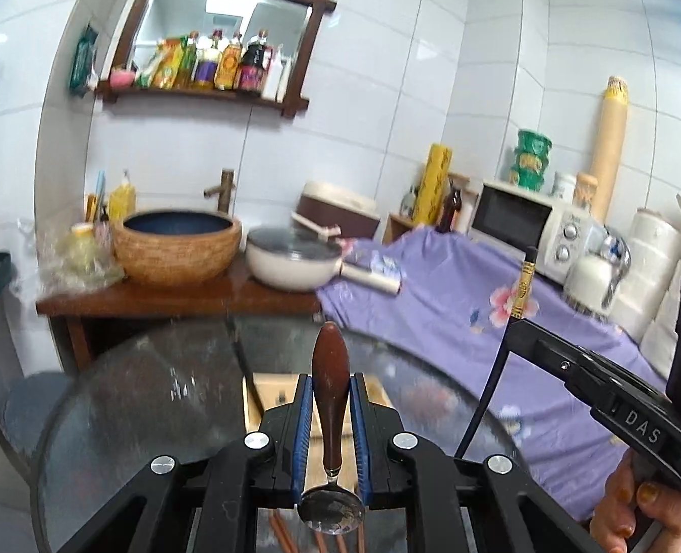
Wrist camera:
i need the depth for the point at (197, 376)
a. 823 mm
b. 469 mm
c. 1443 mm
b
i need the depth for the point at (380, 212)
a. 5289 mm
b. 2707 mm
c. 10334 mm
d. 1385 mm
d
i need the depth for the point at (152, 387)
a. 860 mm
b. 3771 mm
c. 411 mm
d. 1801 mm
c
i need the depth for the point at (219, 358)
a. 1122 mm
b. 1629 mm
c. 532 mm
d. 773 mm
c
i need the depth for the point at (322, 112)
a. 4560 mm
b. 1750 mm
c. 1084 mm
d. 2825 mm
c
i need the depth for the point at (229, 376)
a. 278 mm
b. 869 mm
c. 492 mm
c
So how far away from us is the point at (331, 371) in this picture?
a. 24 mm
b. 52 mm
c. 112 mm
d. 11 mm
c
